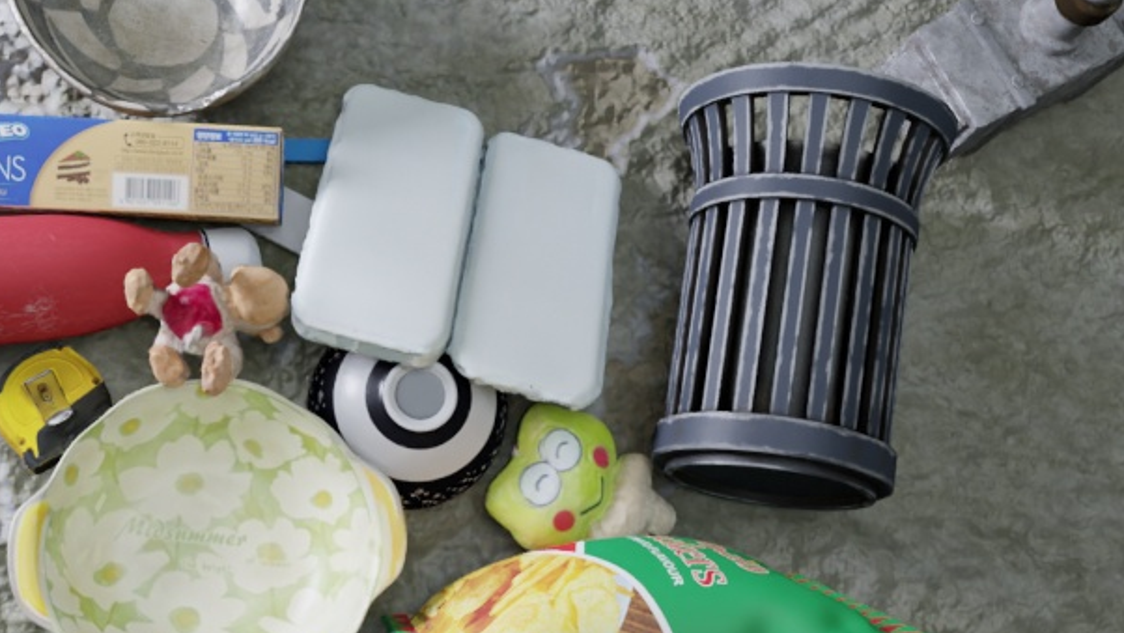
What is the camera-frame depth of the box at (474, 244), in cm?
101.7
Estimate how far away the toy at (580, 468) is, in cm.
101.9
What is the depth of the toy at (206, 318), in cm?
96.2
